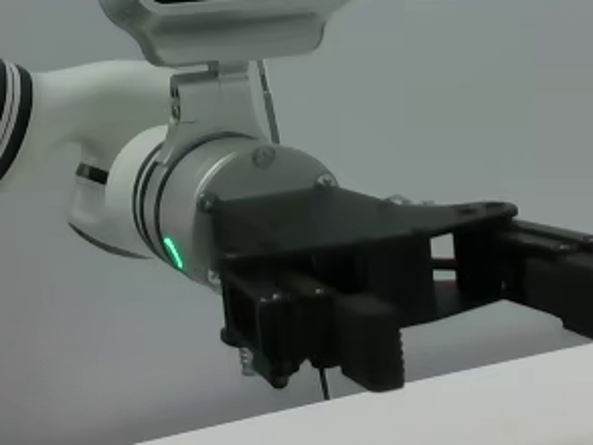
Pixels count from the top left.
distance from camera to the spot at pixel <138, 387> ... 84 cm.
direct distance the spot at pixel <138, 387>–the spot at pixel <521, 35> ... 35 cm.
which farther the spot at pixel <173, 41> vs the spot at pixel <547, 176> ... The spot at pixel <547, 176>.
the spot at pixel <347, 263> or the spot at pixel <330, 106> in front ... The spot at pixel <347, 263>.
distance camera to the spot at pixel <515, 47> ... 82 cm.
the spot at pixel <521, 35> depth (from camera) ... 82 cm.
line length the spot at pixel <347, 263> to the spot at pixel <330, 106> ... 44 cm.
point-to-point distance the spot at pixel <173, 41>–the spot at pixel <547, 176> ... 44 cm.
